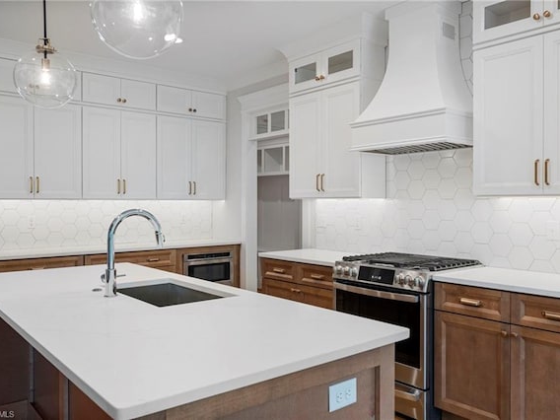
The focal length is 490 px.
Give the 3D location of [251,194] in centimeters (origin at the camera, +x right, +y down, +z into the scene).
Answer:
(-32, -18, 564)

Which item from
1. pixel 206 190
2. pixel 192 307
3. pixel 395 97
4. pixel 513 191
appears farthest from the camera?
pixel 206 190

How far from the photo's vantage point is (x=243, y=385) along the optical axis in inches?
48.2

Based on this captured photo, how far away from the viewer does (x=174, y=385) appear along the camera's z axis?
3.80ft

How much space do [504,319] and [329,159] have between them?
1.97 meters

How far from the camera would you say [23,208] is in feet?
15.5

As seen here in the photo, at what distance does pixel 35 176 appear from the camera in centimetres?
456

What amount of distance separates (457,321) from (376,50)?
7.35 ft

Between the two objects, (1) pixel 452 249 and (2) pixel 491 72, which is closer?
(2) pixel 491 72

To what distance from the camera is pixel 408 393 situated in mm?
3042

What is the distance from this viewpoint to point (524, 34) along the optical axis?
112 inches

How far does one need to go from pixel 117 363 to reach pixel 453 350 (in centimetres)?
217

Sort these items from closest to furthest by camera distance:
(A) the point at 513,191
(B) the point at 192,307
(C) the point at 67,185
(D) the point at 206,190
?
(B) the point at 192,307
(A) the point at 513,191
(C) the point at 67,185
(D) the point at 206,190

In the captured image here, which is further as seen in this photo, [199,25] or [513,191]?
[199,25]

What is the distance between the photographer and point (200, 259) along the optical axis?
5.26m

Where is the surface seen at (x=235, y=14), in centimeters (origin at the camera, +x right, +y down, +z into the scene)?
(-34, -150, 376)

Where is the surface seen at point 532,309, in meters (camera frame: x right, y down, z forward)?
(1.31, 0.51, 2.51)

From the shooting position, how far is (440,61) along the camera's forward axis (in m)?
3.34

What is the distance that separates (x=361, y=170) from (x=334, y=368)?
257 centimetres

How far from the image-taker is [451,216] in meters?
3.56

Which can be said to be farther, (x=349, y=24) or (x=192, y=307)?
(x=349, y=24)

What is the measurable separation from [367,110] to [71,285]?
233 cm

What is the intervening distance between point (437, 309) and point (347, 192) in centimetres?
130
